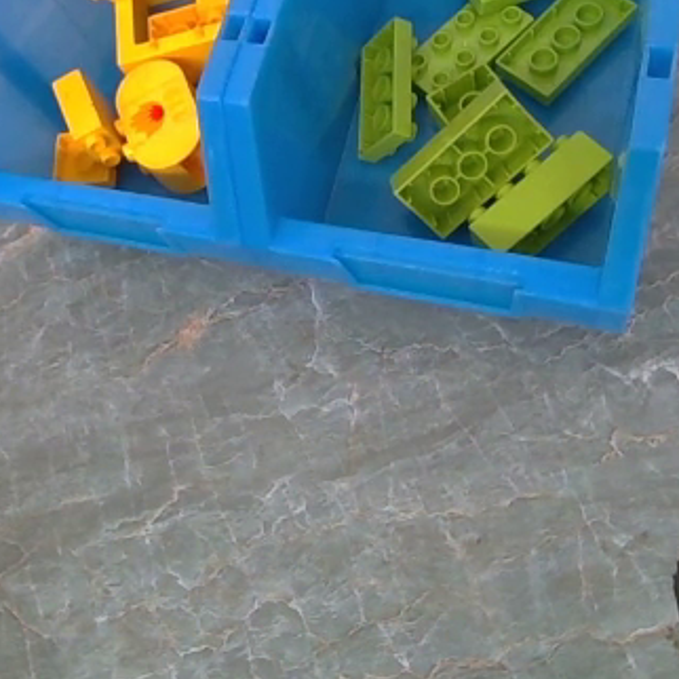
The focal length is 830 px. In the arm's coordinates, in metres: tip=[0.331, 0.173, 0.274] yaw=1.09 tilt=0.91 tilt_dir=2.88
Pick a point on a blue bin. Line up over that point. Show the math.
Blue bin: pixel (277, 182)
Where the gripper would land: (488, 582)
Offset right in the picture ≈ -0.066 m
Offset up in the picture ≈ 0.150 m
Picture right, in the arm's axes = (cos(yaw), sin(yaw)) = (cos(1.09), sin(1.09)) = (0.462, 0.887)
Picture up, in the arm's axes = (-sin(yaw), cos(yaw)) = (-0.887, 0.462)
Move = offset right · picture right + offset up · picture up = -0.066 · (0.462, 0.887) + 0.150 · (-0.887, 0.462) = (-0.164, 0.011) m
Target = tip + move = (0.331, 0.173) + (-0.164, 0.011) = (0.167, 0.184) m
Distance to move = √((-0.164)² + 0.011²) = 0.164 m
Lined up before the move (within 0.02 m)? 0.164 ≥ 0.02, so no
